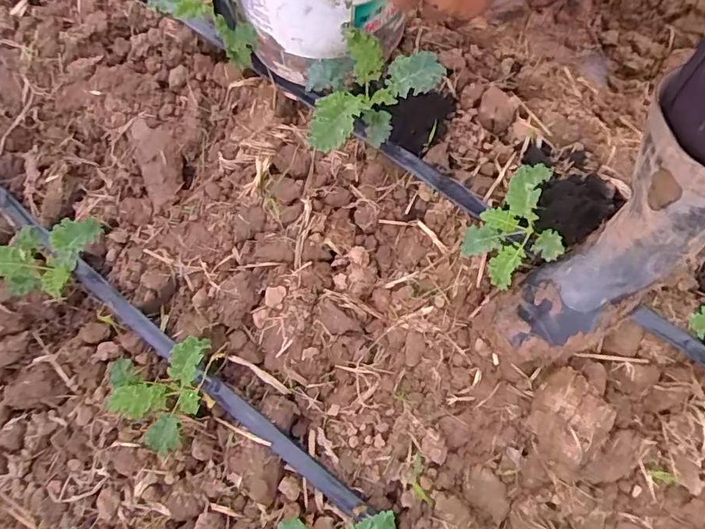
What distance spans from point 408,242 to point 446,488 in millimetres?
296

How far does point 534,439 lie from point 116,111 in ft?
2.340

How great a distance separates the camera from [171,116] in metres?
0.739

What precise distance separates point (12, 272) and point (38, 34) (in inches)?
16.48

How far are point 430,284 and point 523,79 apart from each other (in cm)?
32.1

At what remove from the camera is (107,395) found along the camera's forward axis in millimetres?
654

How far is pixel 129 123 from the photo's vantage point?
737mm

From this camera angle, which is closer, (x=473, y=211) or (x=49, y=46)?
(x=473, y=211)

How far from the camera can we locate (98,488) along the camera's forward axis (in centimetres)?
63.0

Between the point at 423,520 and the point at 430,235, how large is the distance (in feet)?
1.101

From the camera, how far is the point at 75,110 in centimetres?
74.9

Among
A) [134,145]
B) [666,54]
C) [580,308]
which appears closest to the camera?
[580,308]

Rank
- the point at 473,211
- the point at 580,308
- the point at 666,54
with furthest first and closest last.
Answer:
the point at 666,54 → the point at 473,211 → the point at 580,308

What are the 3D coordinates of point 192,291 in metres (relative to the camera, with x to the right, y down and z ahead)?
(-0.211, 0.036, 0.679)

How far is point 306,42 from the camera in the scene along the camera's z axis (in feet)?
1.988

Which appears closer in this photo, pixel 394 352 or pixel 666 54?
pixel 394 352

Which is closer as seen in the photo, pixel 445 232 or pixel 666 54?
pixel 445 232

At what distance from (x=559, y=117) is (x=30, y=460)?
81.3 centimetres

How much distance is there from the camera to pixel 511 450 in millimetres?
583

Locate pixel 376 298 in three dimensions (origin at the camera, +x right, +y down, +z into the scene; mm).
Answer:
(31, 43, 643)

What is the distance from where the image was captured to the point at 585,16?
900mm

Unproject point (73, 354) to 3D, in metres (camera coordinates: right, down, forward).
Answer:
(-0.356, 0.115, 0.662)

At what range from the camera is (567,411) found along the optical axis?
0.527 meters
